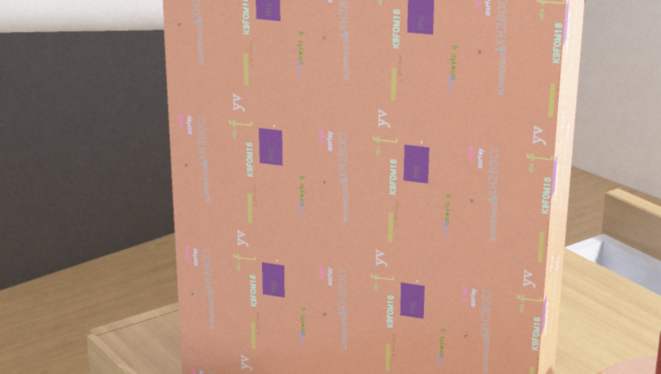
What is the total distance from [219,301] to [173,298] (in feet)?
10.133

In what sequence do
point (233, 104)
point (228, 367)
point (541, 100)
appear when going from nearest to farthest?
point (541, 100) < point (233, 104) < point (228, 367)

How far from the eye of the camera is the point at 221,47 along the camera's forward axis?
527 millimetres

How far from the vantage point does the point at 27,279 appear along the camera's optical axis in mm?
3717

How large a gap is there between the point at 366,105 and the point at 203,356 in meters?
0.152

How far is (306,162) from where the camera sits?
0.535 metres

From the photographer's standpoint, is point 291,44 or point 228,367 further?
point 228,367

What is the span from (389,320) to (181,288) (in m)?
0.098

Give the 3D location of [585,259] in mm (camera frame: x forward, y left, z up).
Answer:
(722, -144, -41)

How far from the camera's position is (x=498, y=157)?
50.8 centimetres

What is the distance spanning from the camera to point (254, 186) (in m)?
0.547

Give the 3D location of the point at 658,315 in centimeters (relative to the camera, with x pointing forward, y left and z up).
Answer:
(66.3, -17.0, -6.7)

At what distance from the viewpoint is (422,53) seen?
0.501m

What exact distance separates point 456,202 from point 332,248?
6.0cm

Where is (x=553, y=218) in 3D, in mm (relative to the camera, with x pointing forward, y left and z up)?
(522, -91, -13)

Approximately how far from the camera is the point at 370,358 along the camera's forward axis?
56.2cm

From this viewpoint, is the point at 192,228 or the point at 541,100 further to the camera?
the point at 192,228

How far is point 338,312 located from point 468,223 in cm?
7.5

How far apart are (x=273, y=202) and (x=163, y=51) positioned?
10.810ft

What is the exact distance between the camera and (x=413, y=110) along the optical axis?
51.1cm

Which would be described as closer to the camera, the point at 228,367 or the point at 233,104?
the point at 233,104

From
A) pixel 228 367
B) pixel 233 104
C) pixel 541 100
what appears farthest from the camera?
pixel 228 367

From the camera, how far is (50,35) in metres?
3.520
